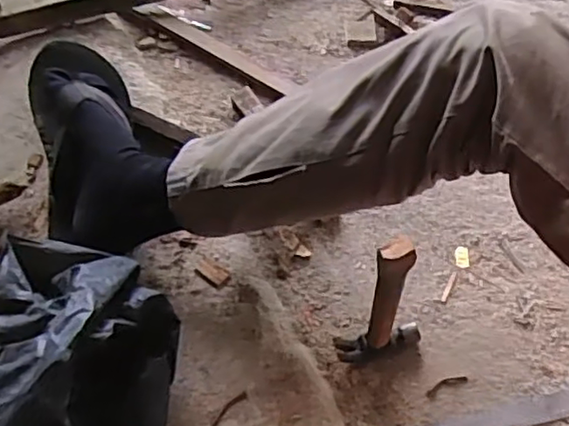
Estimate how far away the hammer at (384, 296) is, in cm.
58.8
